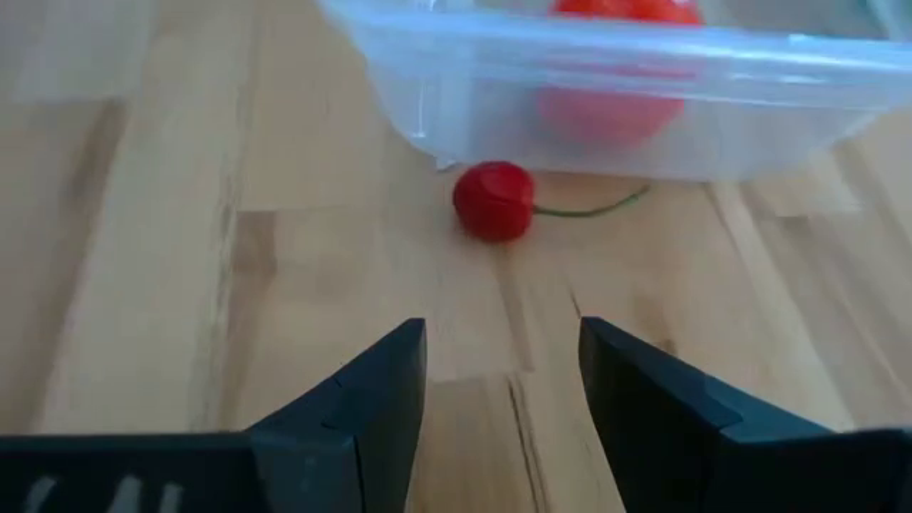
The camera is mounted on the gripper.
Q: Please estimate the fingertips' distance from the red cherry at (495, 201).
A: 5.0 cm.
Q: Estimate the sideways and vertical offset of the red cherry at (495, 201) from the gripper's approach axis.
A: 0.1 cm to the left, then 2.2 cm up.
